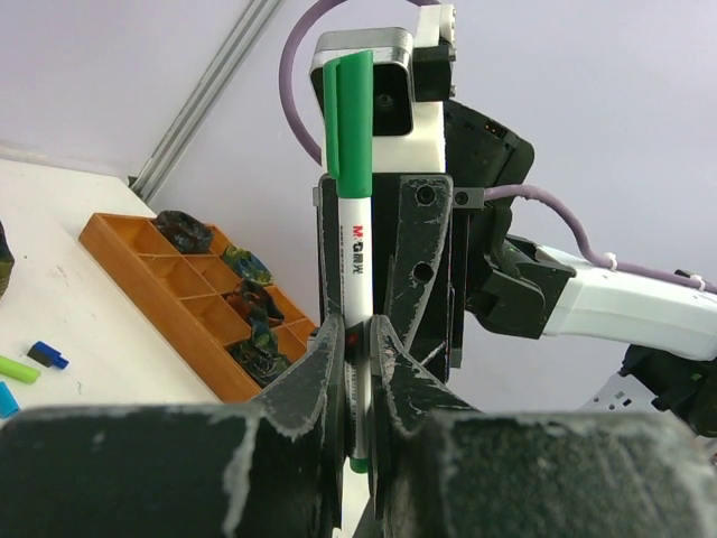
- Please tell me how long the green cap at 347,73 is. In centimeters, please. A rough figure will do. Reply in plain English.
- About 4 cm.
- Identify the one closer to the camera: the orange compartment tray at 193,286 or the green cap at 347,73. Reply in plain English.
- The green cap is in front.
